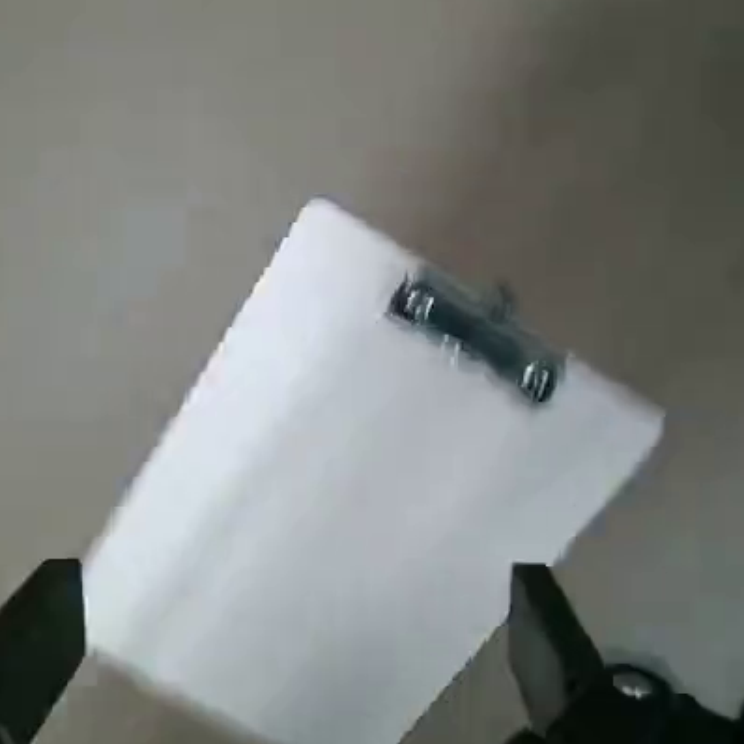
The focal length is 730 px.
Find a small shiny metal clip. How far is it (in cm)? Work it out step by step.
Pixel: (430, 303)
Opposite edges: (405, 277), (562, 373)
Size in pixels = √((562 - 405)² + (373 - 277)²) = 184 px
True size ≈ 9.7 cm
Distance = focal length · true size / size in pixels = 730 · 9.7 / 184 = 38.5 cm
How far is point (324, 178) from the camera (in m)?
0.358
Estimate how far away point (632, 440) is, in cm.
38.7
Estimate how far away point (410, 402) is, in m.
0.388
